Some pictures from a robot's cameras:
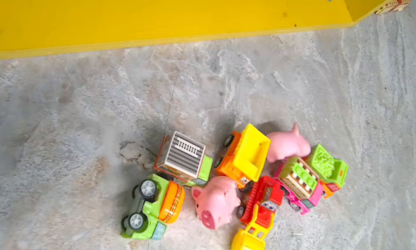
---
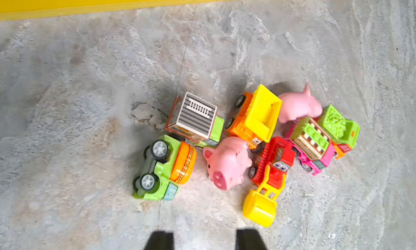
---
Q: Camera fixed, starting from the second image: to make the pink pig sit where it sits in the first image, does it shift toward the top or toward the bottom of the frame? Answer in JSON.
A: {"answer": "toward the bottom"}
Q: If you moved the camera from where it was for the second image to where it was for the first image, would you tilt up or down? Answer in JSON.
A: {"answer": "up"}
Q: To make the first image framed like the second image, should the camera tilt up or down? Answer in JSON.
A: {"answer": "down"}
